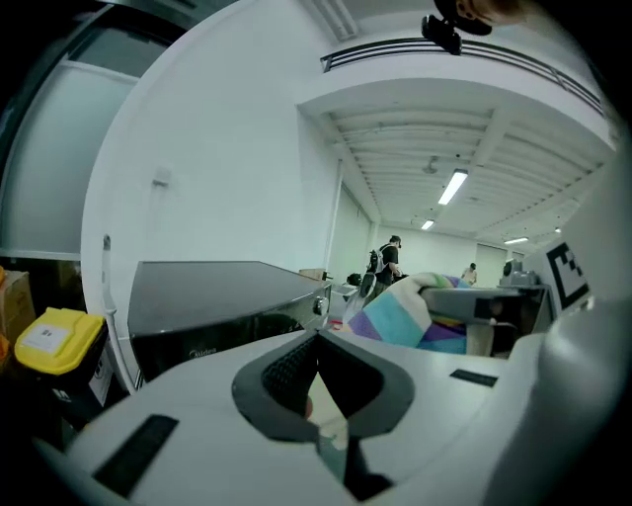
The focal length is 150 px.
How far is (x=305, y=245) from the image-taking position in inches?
65.87

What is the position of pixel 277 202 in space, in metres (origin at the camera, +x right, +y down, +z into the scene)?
(-0.301, -0.442, 1.202)

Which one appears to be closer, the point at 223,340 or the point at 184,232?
the point at 223,340

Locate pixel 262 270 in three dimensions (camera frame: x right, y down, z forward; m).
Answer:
(-0.218, 0.068, 0.611)

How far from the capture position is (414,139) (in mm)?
1425

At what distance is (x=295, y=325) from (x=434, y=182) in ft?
10.869

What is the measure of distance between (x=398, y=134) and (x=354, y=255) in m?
3.030

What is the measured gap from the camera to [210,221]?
76.8 centimetres

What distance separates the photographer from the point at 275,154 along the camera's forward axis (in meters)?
1.058

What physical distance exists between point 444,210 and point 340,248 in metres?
2.739

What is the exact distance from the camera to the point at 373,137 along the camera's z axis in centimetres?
164.2

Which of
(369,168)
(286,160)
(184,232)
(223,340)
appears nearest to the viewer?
(223,340)

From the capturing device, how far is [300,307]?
383 millimetres

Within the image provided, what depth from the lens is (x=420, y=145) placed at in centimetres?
148.4

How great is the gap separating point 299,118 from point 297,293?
1.656 m

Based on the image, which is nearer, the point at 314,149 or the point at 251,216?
the point at 251,216

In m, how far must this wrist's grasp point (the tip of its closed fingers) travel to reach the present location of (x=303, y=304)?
0.300

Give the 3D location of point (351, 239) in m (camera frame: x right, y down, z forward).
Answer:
(0.919, -0.359, 3.580)

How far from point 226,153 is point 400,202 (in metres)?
4.132

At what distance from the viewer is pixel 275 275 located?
0.572 m

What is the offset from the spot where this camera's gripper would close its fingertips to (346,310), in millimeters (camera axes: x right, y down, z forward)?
(350, 571, 1453)

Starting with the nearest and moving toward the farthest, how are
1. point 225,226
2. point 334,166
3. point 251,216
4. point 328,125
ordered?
point 225,226
point 251,216
point 328,125
point 334,166

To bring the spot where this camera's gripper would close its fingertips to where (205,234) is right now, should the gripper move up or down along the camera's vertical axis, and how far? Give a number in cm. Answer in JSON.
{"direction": "up", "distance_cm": 16.8}

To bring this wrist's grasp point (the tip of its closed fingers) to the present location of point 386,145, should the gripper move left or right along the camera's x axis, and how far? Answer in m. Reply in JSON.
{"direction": "right", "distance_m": 1.036}

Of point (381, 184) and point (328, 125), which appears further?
point (381, 184)

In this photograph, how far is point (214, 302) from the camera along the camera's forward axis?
0.254 meters

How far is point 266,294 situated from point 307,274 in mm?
1399
